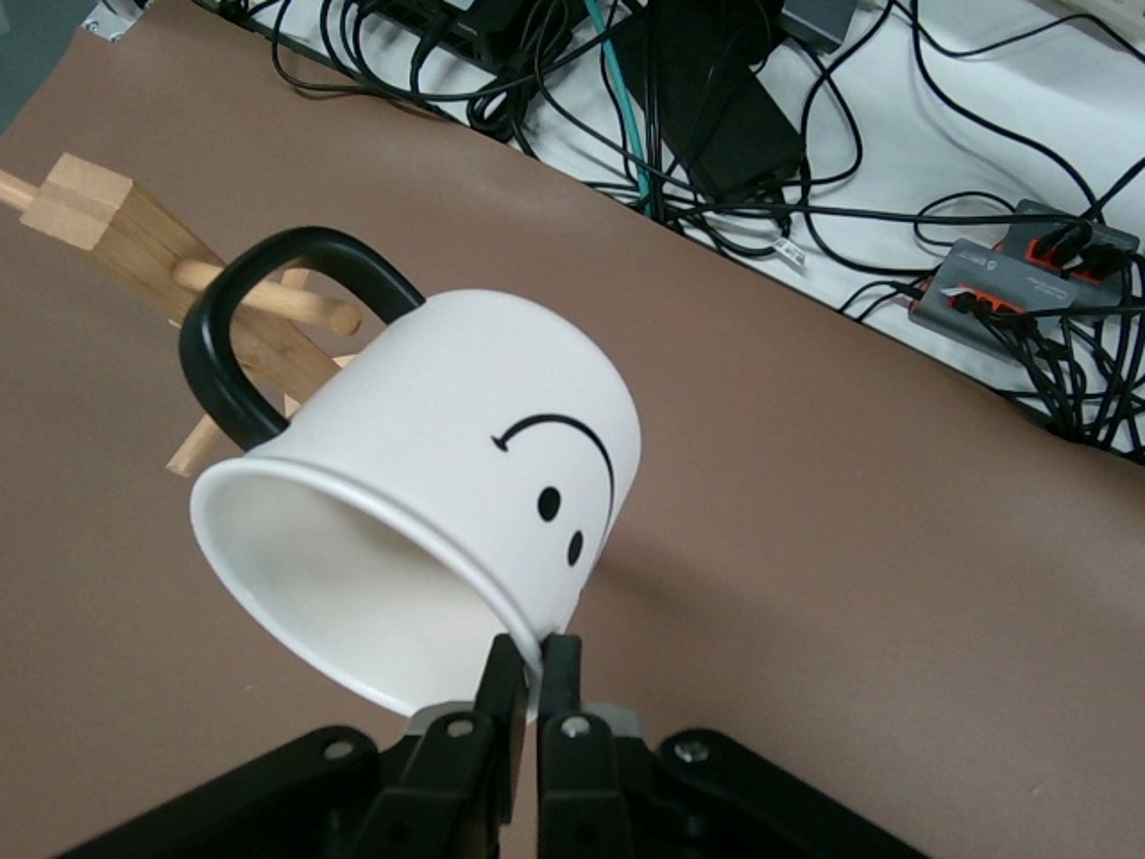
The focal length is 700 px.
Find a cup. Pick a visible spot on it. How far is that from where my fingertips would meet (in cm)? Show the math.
Where the fingertips would meet: pixel (534, 699), depth ≈ 16.4 cm
Cup: pixel (426, 510), depth ≈ 13.6 cm
Forward = object depth − fingertip depth = 13.6 − 16.4 = -2.8 cm
Right of the fingertips ≈ -1.9 cm
Down from the fingertips ≈ -4.8 cm
Total distance = √(forward² + right² + down²) = √((-2.8)² + (-1.9)² + (-4.8)²) = 5.9 cm
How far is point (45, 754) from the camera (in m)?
0.483
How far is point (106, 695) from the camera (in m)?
0.492
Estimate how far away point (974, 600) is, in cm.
49.5
